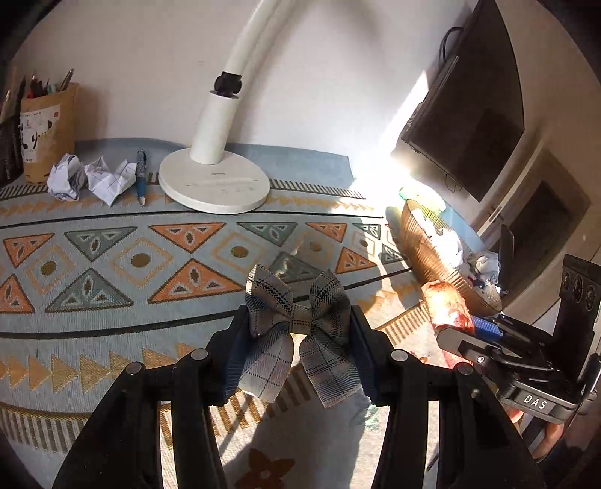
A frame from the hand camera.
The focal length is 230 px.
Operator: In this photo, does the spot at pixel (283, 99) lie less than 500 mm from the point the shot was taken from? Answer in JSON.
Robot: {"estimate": true}
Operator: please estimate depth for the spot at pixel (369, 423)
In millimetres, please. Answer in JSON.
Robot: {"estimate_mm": 148}
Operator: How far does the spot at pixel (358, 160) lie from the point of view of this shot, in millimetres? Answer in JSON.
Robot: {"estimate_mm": 529}
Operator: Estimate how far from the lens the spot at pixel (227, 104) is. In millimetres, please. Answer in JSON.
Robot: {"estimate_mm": 237}
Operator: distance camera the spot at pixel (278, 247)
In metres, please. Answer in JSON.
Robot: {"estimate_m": 0.258}
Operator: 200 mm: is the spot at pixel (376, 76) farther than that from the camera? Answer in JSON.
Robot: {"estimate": true}
